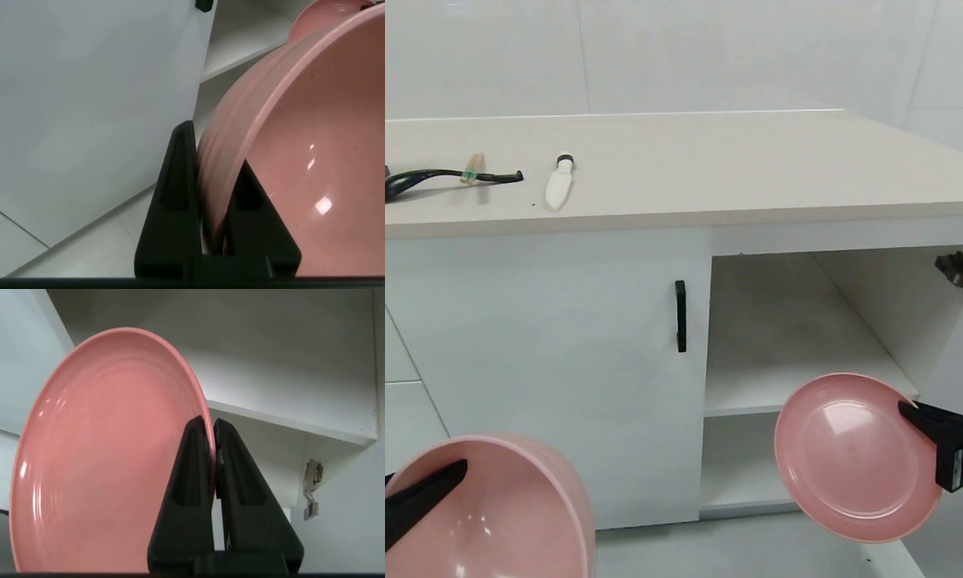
<question>Is the point at 296,92 in front of the point at 92,158, as seen from the camera? Yes or no?</question>
<answer>yes</answer>
<question>So how far away from us is the bowl at 328,160 in this picture (mm)?</question>
<answer>roughly 160 mm</answer>
<question>Say whether the point at 355,204 sits closer to the lens than the point at 26,135 does. Yes or no?</question>
<answer>yes</answer>
<question>Find the depth of the point at 275,162. I need it in mm.</question>
<answer>roughly 151 mm</answer>
<question>Is the point at 131,37 farther from the camera than the point at 118,143, or is it the other way around?</question>
<answer>the point at 118,143</answer>
